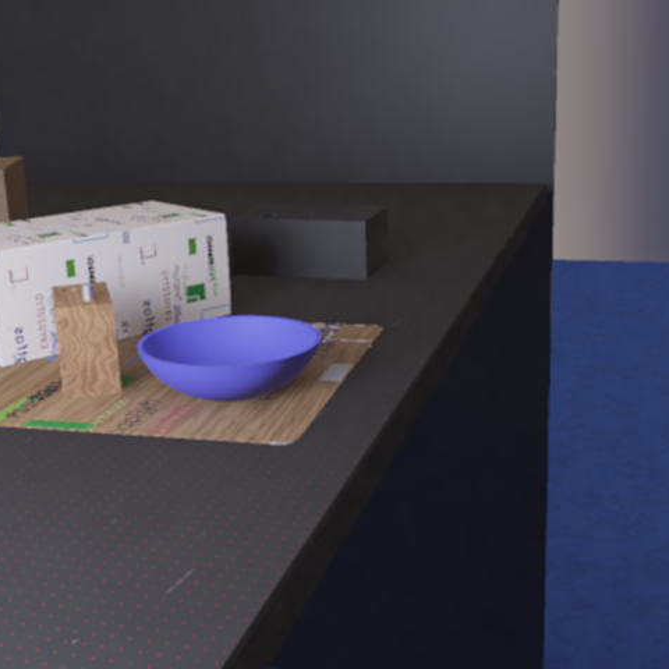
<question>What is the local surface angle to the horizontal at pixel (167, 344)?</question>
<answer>60°</answer>
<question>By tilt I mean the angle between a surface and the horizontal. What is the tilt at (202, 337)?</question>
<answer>58°</answer>
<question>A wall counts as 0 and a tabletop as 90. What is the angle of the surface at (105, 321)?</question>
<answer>0°</answer>
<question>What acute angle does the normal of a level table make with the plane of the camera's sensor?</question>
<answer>16°</answer>
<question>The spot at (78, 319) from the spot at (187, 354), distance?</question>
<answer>0.084 m</answer>
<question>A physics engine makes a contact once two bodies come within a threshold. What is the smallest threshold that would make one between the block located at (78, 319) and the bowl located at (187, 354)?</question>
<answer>0.014 m</answer>
